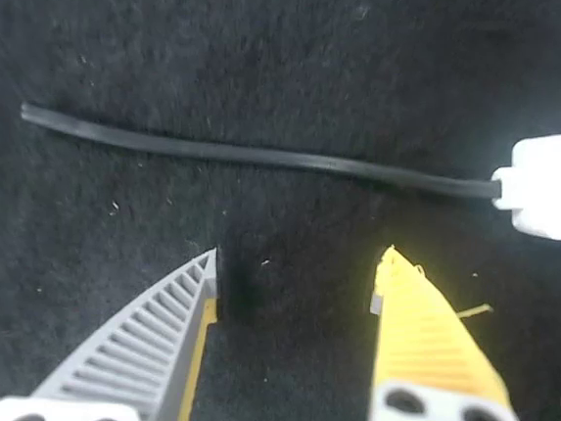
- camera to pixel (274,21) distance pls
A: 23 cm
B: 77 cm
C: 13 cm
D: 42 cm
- C
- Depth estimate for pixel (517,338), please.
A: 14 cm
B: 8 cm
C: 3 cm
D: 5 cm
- A
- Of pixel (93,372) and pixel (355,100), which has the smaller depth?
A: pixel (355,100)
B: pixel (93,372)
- B
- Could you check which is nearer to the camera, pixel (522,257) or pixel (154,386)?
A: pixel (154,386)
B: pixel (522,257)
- A
